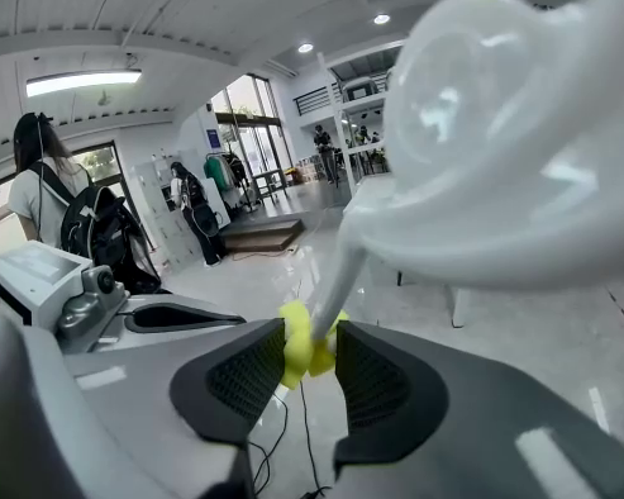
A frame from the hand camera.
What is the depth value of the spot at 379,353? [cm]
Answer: 7.0 cm
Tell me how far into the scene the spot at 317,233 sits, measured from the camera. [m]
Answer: 2.792 m
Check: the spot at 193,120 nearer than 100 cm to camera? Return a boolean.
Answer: false
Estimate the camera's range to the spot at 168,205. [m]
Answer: 2.655 m
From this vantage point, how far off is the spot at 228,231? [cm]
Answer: 342.3 cm
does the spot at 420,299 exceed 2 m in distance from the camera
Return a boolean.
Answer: false
